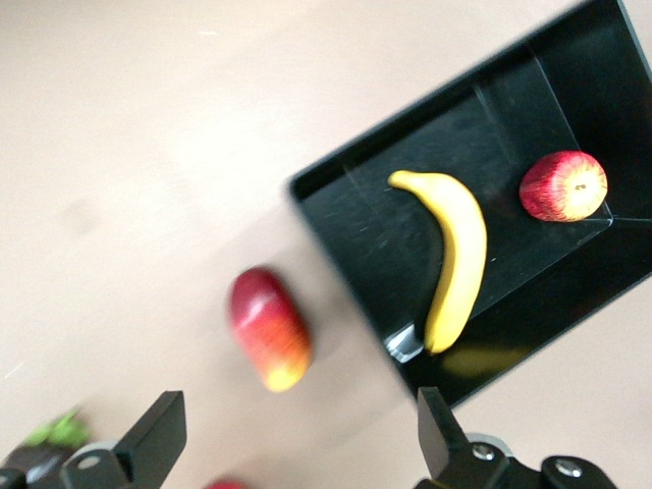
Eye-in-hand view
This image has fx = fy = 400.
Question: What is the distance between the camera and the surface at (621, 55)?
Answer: approximately 34.6 centimeters

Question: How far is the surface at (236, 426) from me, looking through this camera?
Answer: approximately 41.8 centimeters

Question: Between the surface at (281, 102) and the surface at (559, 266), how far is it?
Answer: approximately 35.0 centimeters

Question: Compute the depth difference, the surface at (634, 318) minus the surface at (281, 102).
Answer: approximately 8.1 centimeters

